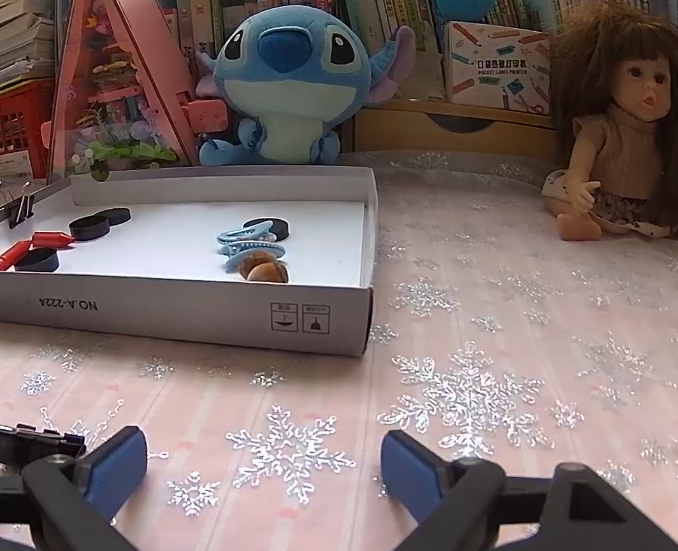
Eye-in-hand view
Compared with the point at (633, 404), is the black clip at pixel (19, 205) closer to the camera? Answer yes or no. No.
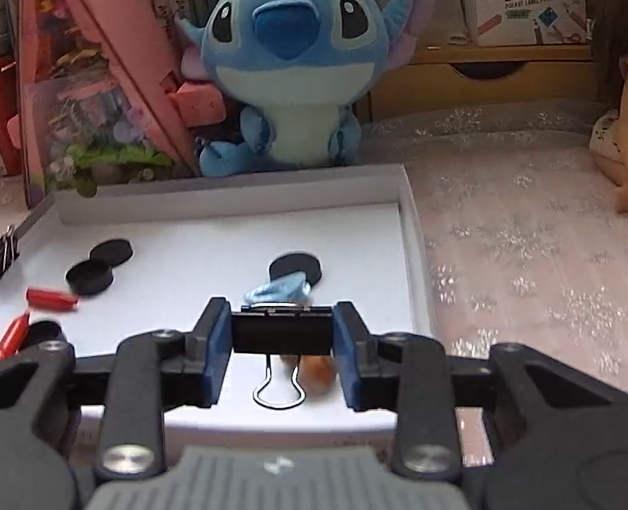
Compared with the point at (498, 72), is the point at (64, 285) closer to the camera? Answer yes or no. Yes.
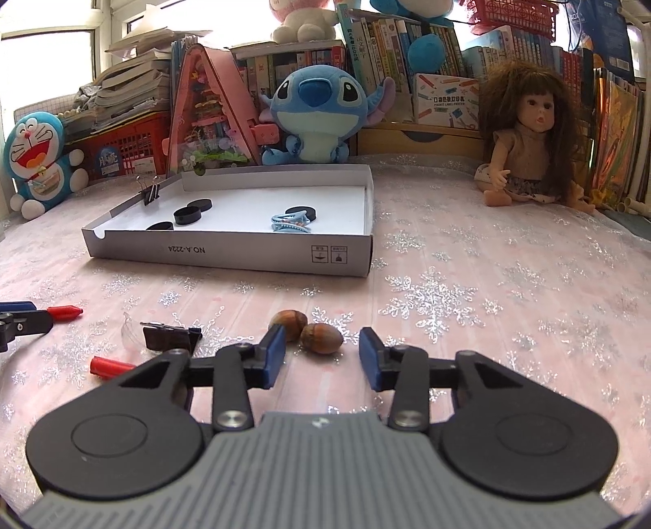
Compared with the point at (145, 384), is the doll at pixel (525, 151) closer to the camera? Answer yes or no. No.
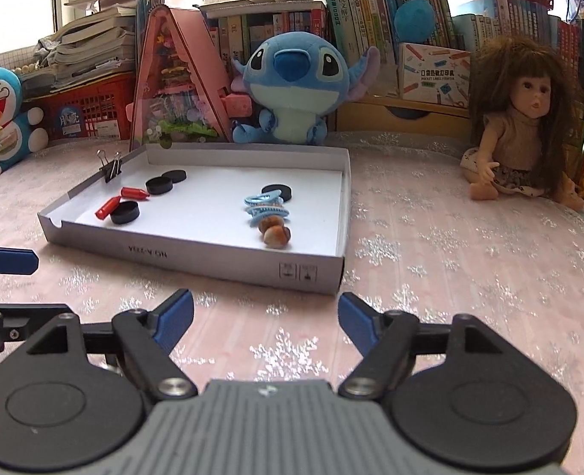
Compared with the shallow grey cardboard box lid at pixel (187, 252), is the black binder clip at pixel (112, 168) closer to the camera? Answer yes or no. No.
